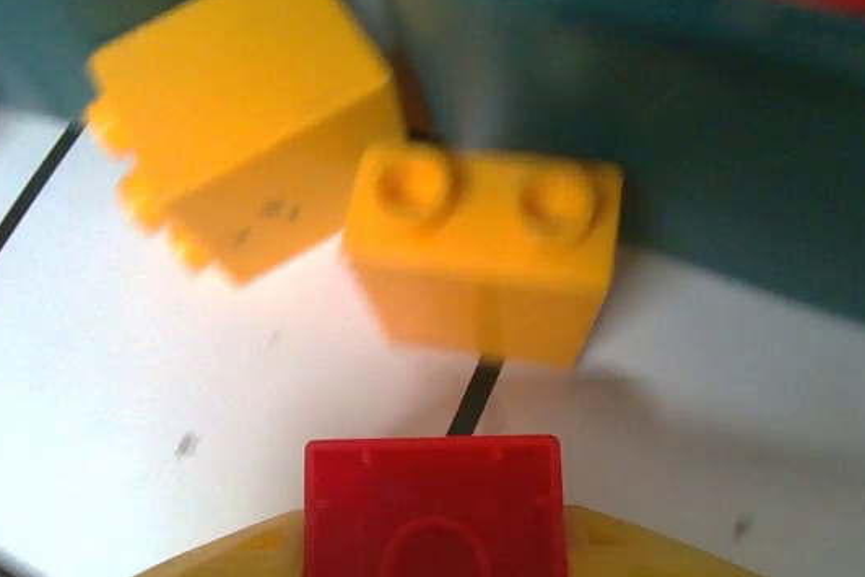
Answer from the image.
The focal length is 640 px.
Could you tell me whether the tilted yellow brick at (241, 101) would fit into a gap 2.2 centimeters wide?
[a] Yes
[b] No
[b]
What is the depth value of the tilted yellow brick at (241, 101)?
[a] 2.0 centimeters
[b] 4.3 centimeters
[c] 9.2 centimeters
[c]
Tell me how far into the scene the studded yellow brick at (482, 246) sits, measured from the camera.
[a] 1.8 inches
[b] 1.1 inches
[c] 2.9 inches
[c]
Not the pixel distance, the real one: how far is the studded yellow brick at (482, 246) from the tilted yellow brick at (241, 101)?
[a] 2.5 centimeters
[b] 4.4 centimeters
[b]
